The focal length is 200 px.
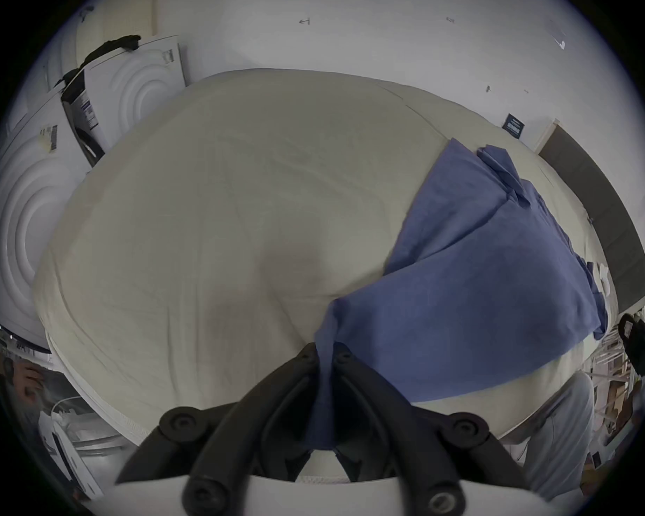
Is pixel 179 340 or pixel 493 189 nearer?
pixel 179 340

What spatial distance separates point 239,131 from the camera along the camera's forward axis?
25.2 cm

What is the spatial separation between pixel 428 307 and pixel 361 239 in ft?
0.259

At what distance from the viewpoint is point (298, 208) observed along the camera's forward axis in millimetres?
180

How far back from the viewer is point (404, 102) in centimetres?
40.4

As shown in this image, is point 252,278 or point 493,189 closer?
point 252,278

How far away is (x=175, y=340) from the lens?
0.116 m

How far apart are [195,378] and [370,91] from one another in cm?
67.9

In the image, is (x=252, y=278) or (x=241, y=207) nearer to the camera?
(x=252, y=278)

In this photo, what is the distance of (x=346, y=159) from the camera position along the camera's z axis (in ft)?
0.726

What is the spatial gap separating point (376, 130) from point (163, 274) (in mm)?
348

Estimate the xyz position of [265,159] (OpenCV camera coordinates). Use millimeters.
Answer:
(-68, -118, 214)

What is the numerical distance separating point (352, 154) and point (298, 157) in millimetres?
68

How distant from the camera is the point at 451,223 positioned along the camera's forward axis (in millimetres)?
176

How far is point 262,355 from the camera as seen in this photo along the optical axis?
11.9 centimetres

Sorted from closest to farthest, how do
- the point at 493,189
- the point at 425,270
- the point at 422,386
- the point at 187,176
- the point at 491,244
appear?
1. the point at 422,386
2. the point at 425,270
3. the point at 491,244
4. the point at 187,176
5. the point at 493,189

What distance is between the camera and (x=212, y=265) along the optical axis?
14.7 centimetres

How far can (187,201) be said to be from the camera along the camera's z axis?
0.589ft

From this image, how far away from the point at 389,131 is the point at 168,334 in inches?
15.49

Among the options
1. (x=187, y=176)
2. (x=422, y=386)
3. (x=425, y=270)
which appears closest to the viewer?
(x=422, y=386)

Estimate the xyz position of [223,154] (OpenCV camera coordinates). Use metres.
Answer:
(-0.131, -0.137, 0.220)

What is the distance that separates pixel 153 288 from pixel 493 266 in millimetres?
324

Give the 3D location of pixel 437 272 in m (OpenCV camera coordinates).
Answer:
(0.092, 0.012, 0.142)
